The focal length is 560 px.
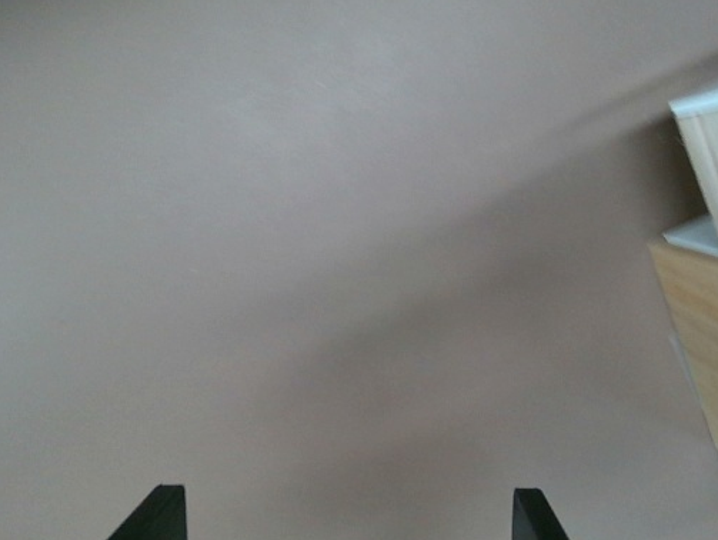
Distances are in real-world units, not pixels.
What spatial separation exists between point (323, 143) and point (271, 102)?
6.2cm

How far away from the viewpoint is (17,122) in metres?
0.551

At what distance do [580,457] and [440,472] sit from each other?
0.531 feet

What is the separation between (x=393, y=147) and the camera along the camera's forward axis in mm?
551

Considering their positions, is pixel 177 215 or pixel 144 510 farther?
pixel 177 215

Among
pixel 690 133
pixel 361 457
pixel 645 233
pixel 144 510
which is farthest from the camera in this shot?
pixel 361 457

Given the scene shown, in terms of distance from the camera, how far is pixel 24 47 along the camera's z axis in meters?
0.538

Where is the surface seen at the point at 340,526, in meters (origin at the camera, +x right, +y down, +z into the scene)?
(-0.021, 0.298, 0.633)

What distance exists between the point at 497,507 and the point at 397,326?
0.251 m

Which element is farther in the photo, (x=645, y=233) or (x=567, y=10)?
(x=645, y=233)

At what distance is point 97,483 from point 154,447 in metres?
0.080

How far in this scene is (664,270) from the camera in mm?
559

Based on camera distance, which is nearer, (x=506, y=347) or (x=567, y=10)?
(x=567, y=10)

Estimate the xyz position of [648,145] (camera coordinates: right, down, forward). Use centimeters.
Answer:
(29.3, -12.7, 54.8)

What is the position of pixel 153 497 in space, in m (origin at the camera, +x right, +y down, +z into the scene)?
(-0.053, 0.058, 0.142)

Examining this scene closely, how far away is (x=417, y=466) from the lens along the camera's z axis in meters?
0.617

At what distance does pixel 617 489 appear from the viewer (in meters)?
0.620

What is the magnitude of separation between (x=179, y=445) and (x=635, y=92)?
0.606 metres

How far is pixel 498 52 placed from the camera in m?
0.533

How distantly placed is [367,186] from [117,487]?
0.437 m

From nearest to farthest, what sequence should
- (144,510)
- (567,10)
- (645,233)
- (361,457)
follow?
(144,510) < (567,10) < (645,233) < (361,457)

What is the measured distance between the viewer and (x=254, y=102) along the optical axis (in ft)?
1.786

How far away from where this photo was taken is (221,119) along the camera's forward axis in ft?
1.797
